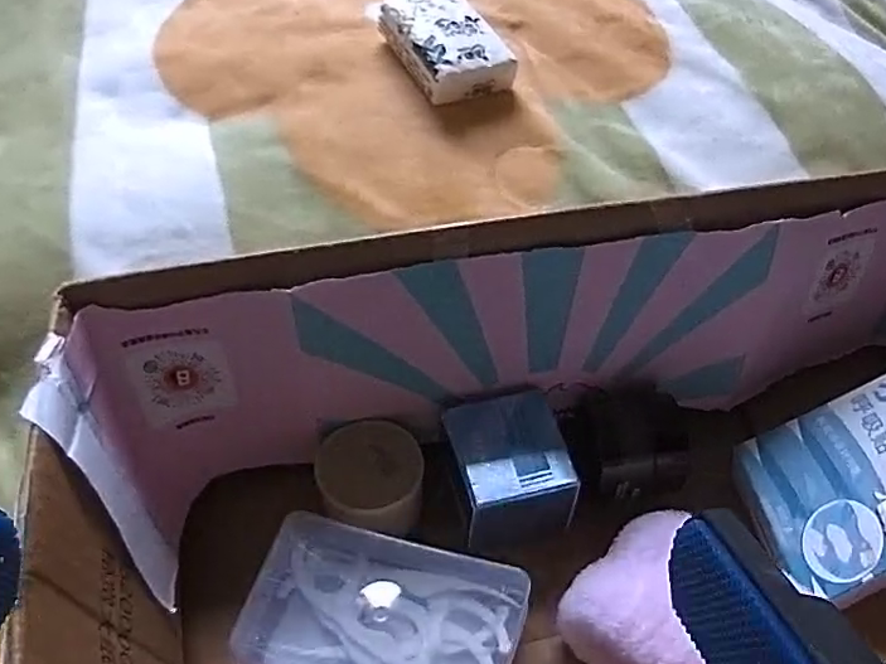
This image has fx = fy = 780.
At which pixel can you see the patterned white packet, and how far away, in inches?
(446,47), 14.3 in
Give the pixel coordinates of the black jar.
(637,434)
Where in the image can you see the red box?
not visible
